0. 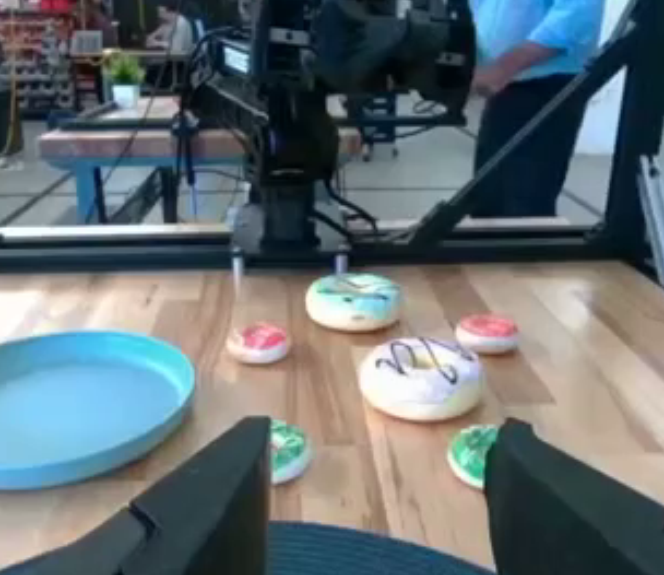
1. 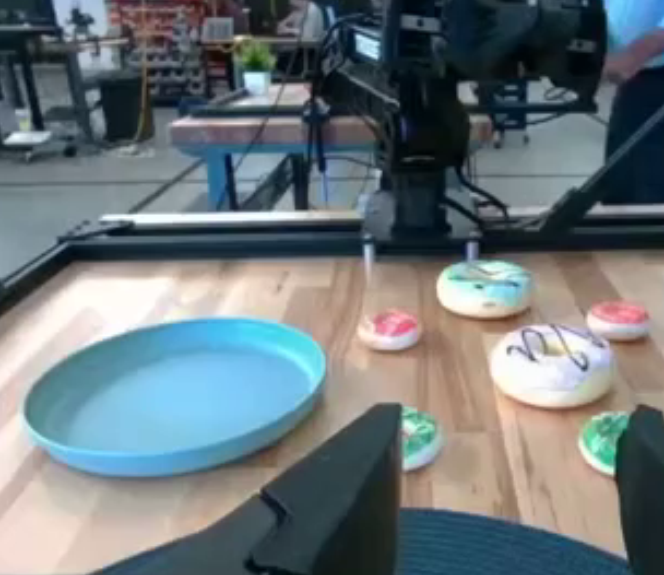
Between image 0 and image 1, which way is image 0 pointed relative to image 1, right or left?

right

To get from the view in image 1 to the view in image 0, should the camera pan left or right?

right

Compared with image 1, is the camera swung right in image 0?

yes

